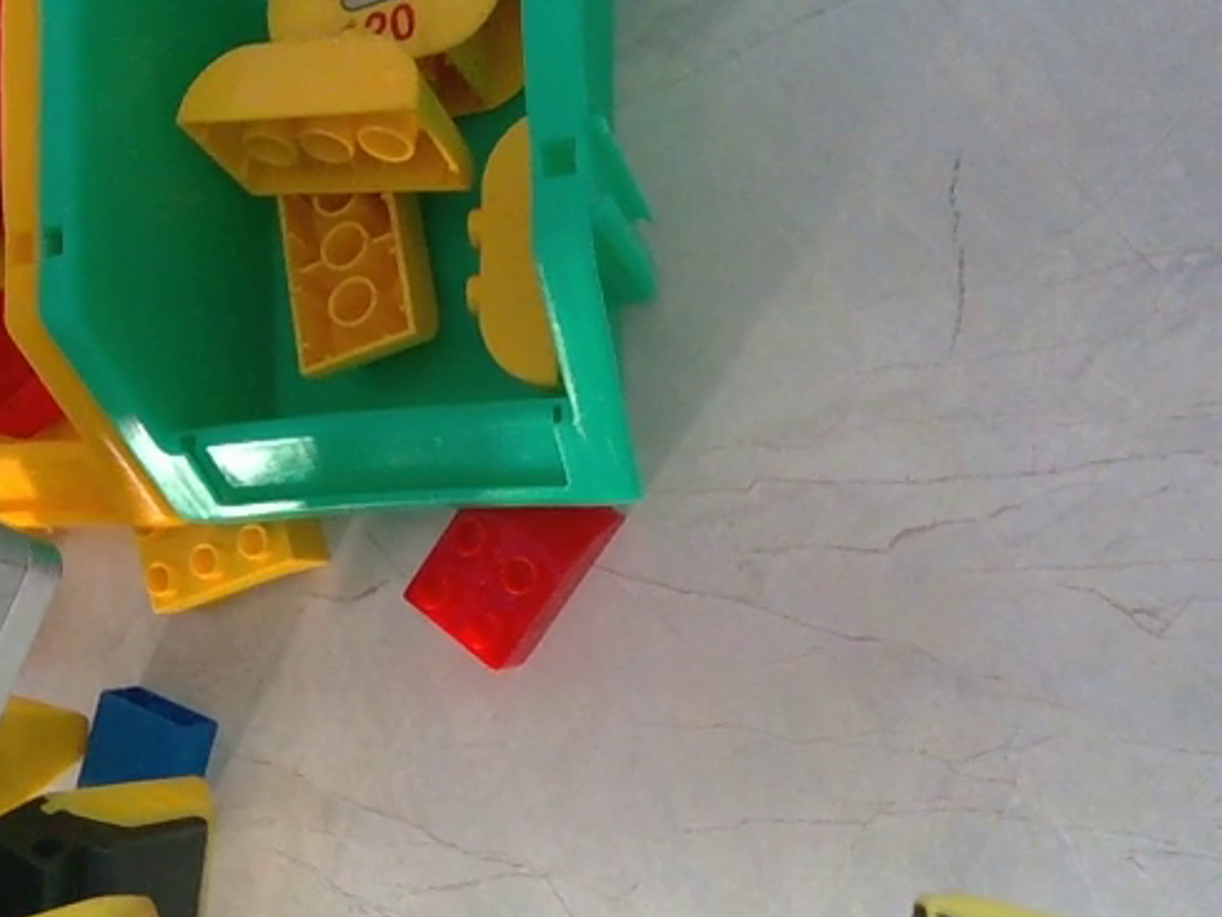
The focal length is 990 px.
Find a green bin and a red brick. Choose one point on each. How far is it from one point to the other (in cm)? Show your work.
Green bin: at (354, 449), depth ≈ 22.6 cm
Red brick: at (512, 580), depth ≈ 23.5 cm
Gap across the image ≈ 4.7 cm
Depth gap = 23.5 - 22.6 = 0.9 cm
Distance = √(gap across the image² + depth gap²) = √(4.7² + 0.9²) = 4.8 cm
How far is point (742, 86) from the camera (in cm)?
24.0
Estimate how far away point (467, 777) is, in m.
0.262
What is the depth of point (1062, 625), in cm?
21.5
